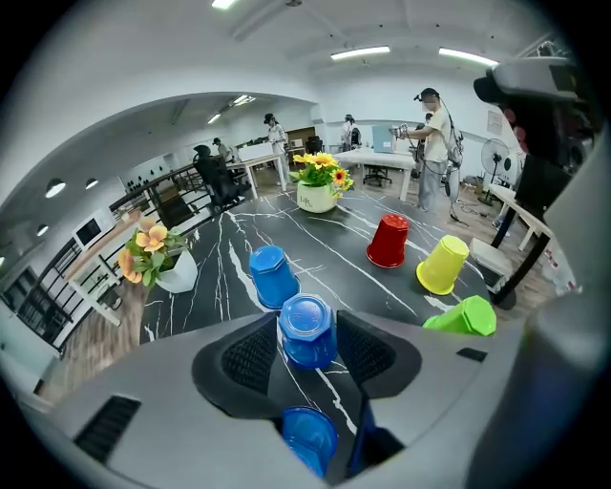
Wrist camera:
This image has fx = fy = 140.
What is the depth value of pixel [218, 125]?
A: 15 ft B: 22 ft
A
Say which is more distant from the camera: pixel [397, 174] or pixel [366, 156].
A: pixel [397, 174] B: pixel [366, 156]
A
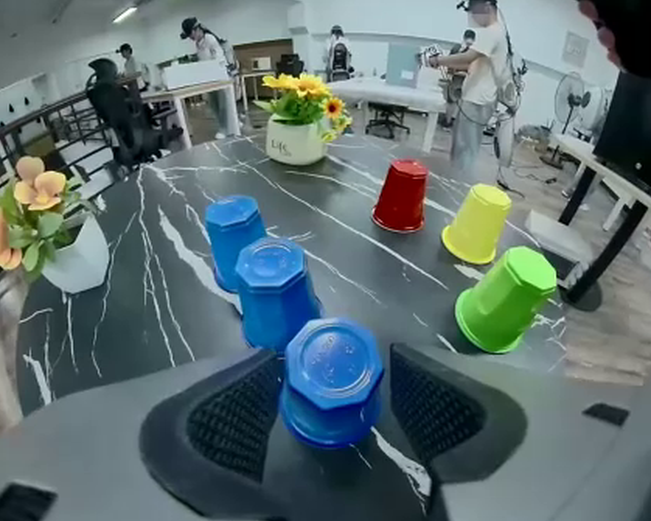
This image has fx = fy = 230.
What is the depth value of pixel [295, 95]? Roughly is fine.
1 ft
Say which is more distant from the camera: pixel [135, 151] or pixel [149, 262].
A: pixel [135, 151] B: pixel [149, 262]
A
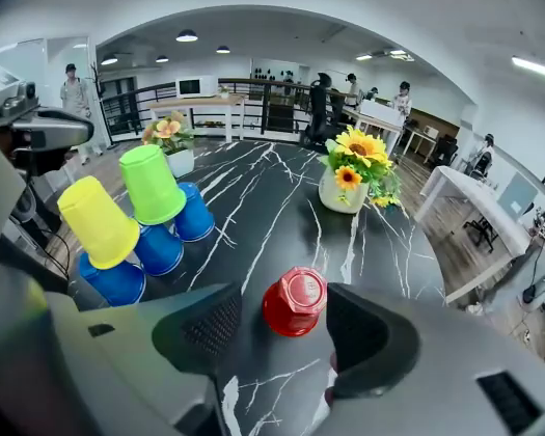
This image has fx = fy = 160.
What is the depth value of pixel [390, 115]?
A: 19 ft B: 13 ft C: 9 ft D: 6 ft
D
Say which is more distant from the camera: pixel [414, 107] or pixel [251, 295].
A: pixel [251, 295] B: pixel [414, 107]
B
